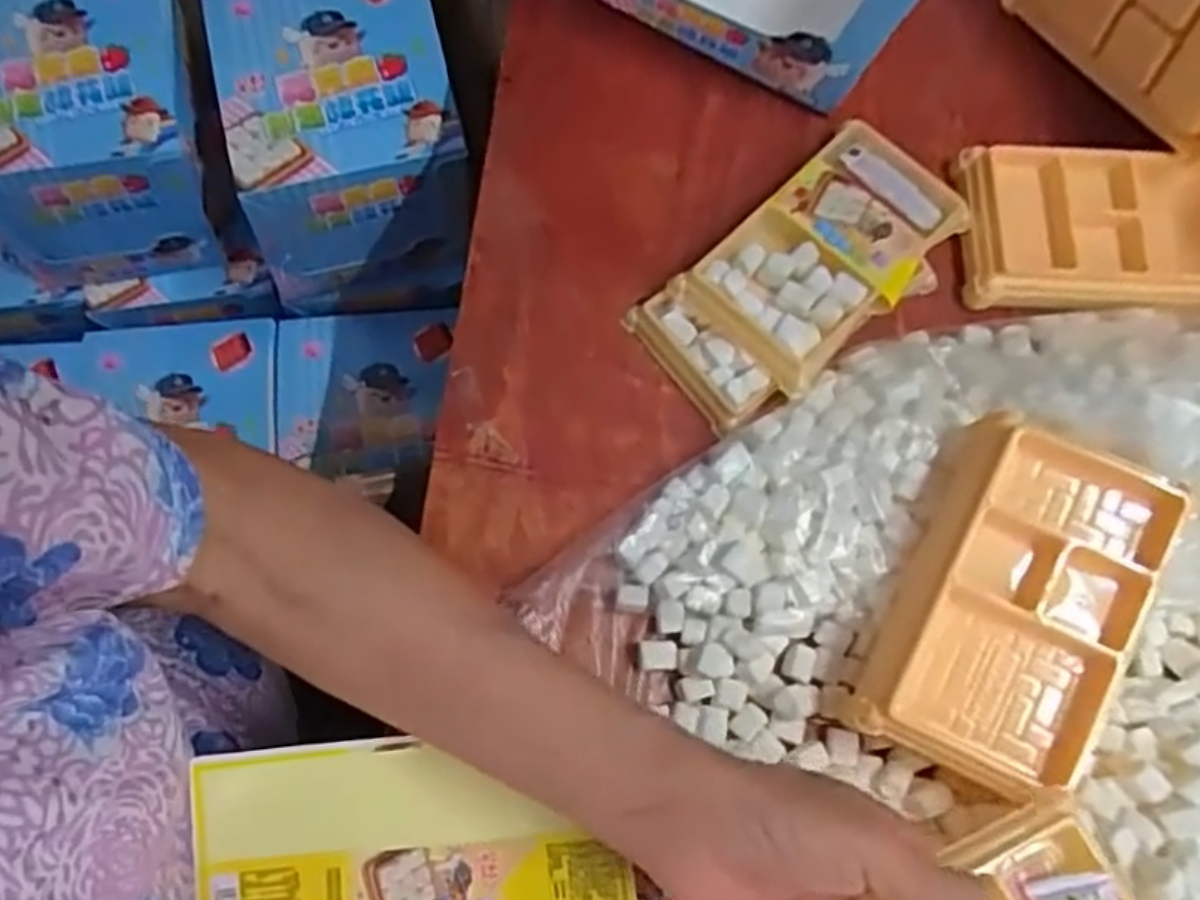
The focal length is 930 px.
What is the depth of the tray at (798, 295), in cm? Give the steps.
Endpoints: (680, 387), (927, 170)
Real span: about 15.5 cm
Span in the image = sqrt((927 - 680)^2 + (387 - 170)^2) = 329 px
Distance = focal length * real span / span in the image = 930 * 15.5 / 329 = 43.8 cm
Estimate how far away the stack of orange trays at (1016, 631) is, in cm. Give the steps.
Endpoints: (1083, 445), (946, 772)
Real span: about 14.1 cm
Span in the image = sqrt((1083 - 946)^2 + (772 - 445)^2) = 355 px
Distance = focal length * real span / span in the image = 930 * 14.1 / 355 = 36.9 cm
